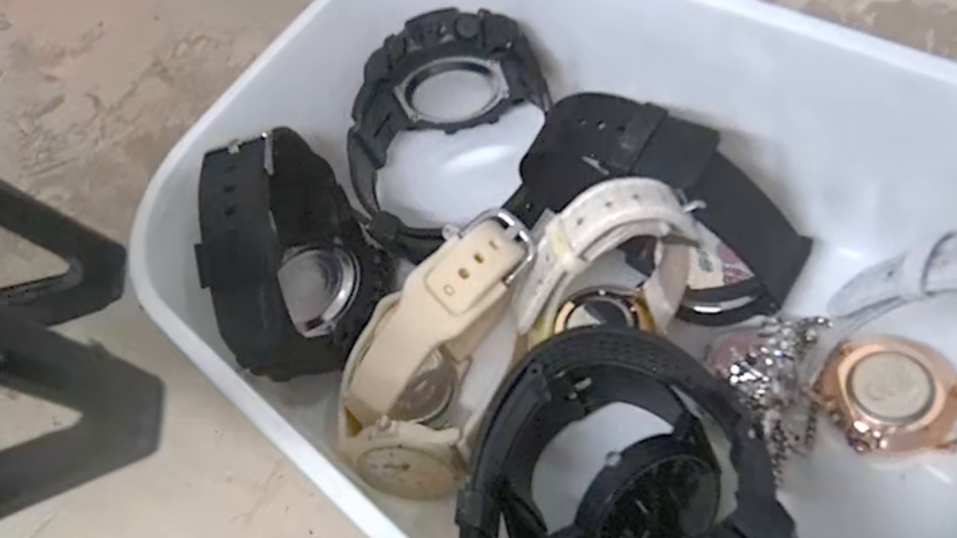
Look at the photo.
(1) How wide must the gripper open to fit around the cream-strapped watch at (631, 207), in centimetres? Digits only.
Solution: 5.0
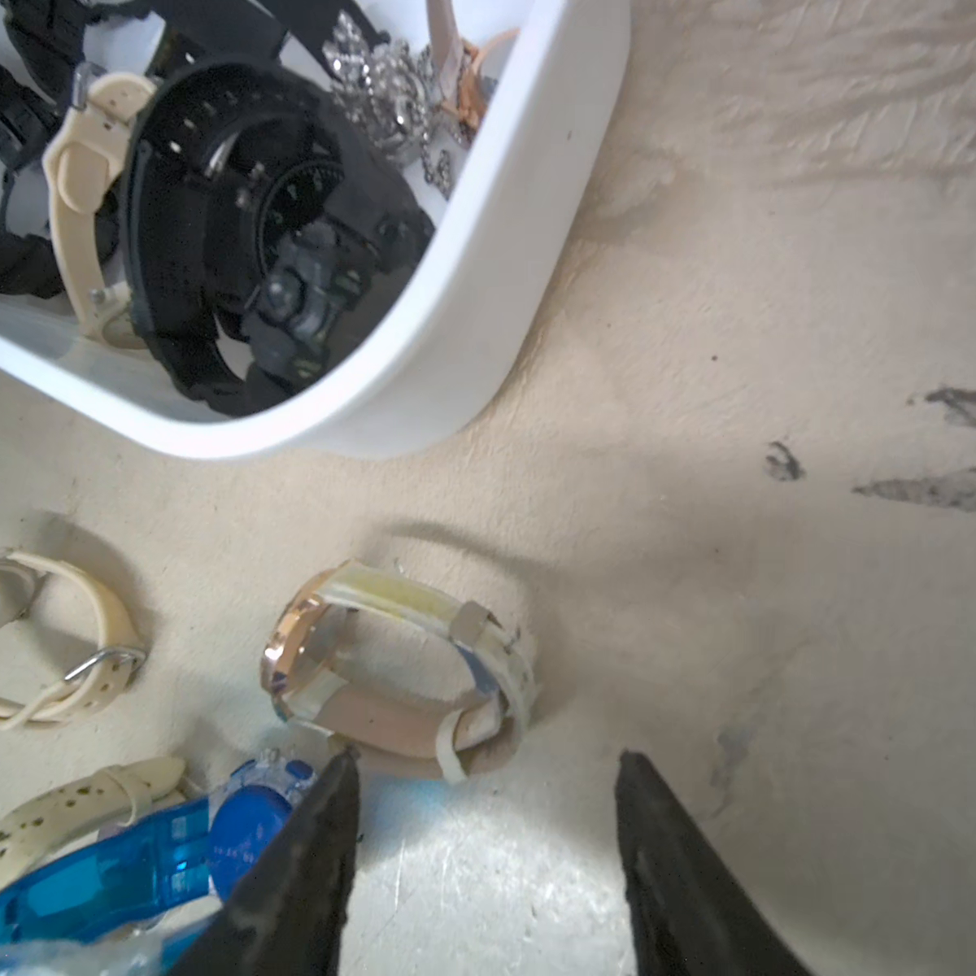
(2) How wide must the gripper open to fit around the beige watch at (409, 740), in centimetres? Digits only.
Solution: 6.2
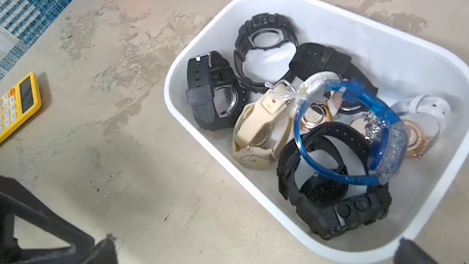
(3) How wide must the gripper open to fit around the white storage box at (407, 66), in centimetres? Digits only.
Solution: 16.8
